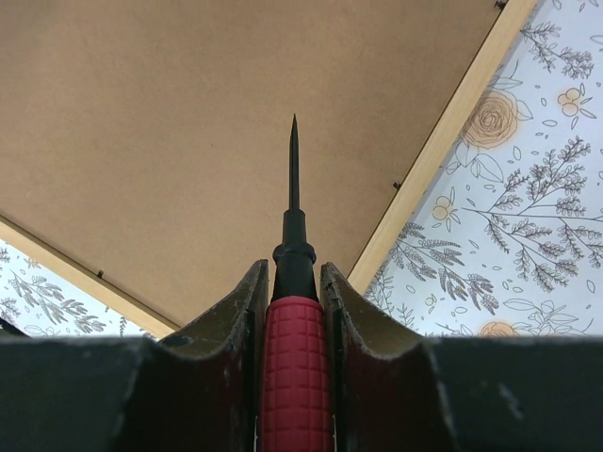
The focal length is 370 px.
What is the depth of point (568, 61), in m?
0.24
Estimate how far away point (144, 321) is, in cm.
31.3
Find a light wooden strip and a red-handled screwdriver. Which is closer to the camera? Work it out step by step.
Light wooden strip: pixel (375, 244), depth ≈ 27.1 cm
Red-handled screwdriver: pixel (296, 419), depth ≈ 9.1 cm
Depths: 9.1 < 27.1
Closer to the camera: red-handled screwdriver
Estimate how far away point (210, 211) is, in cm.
29.6
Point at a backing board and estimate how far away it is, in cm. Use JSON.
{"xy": [147, 112], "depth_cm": 29.6}
